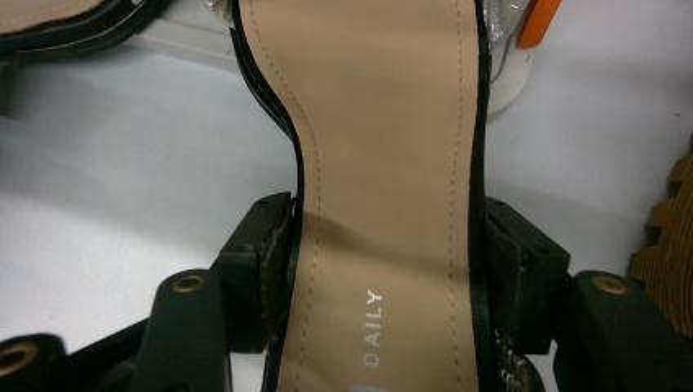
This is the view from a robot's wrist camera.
sandal pixel ... (384, 147)
